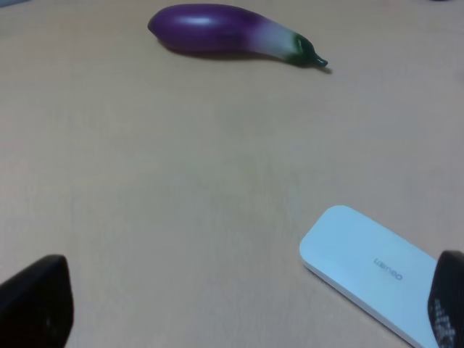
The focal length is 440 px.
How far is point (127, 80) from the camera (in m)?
0.504
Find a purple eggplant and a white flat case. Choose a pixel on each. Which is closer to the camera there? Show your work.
Purple eggplant: pixel (224, 30), depth ≈ 49.0 cm
White flat case: pixel (370, 269), depth ≈ 32.9 cm
Comparison: 32.9 < 49.0
Closer: white flat case
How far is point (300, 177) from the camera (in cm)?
40.1
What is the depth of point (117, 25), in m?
0.578
